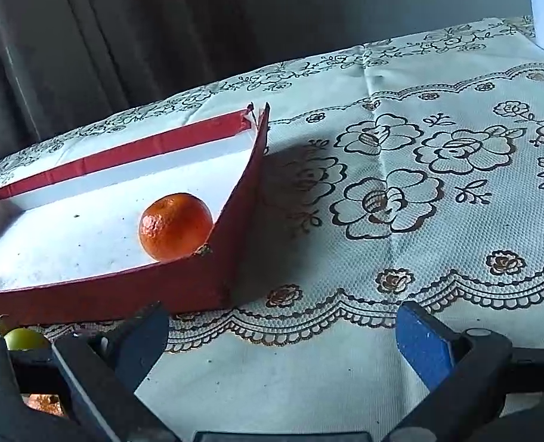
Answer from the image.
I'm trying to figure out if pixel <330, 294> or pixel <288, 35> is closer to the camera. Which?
Between pixel <288, 35> and pixel <330, 294>, the nearer to the camera turns out to be pixel <330, 294>.
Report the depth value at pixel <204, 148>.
From where the picture was taken, pixel <204, 148> is about 14.6 inches away.
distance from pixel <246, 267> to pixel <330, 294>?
The distance separating pixel <246, 267> and pixel <330, 294> is roughly 2.2 inches.
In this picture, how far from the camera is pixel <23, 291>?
In camera coordinates, pixel <23, 291> has a depth of 8.7 inches.
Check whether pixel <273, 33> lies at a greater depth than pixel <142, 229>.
yep
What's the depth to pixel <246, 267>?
The depth of pixel <246, 267> is 9.5 inches.
